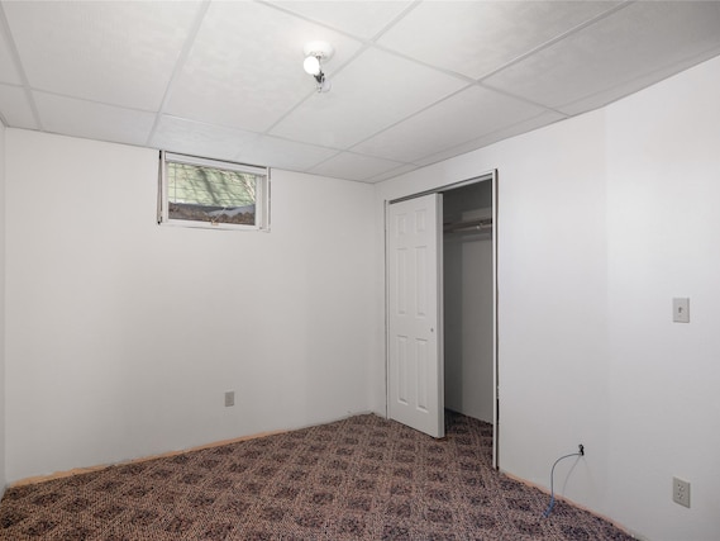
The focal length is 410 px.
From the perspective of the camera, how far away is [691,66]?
192 cm

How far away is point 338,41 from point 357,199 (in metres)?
2.45

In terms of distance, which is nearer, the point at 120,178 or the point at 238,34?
the point at 238,34

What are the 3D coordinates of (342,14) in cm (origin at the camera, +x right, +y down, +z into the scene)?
(-6, -93, 151)

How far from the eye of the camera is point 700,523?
1.89 meters

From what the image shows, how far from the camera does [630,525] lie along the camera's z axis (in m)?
2.17

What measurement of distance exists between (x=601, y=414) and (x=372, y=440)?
5.86ft

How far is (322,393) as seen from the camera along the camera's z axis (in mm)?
3878

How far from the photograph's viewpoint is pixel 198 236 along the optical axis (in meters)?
3.27

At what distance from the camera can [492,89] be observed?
2133 mm

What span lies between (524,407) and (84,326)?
3.04 metres

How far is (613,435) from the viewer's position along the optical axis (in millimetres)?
2275

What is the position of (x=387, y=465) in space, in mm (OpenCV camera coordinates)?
(200, 1406, 2995)

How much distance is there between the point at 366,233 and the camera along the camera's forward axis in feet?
13.7

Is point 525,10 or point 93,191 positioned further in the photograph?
point 93,191

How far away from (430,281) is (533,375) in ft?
3.79

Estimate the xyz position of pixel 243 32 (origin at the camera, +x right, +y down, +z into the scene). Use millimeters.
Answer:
(-457, -934, 1623)

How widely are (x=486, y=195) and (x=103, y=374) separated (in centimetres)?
351

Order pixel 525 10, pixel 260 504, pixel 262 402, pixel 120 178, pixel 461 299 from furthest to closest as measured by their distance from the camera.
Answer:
pixel 461 299
pixel 262 402
pixel 120 178
pixel 260 504
pixel 525 10

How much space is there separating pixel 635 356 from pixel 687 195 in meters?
0.83

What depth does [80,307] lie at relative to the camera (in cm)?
282

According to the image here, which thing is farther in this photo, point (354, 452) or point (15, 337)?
point (354, 452)

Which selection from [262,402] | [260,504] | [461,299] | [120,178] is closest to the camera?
[260,504]
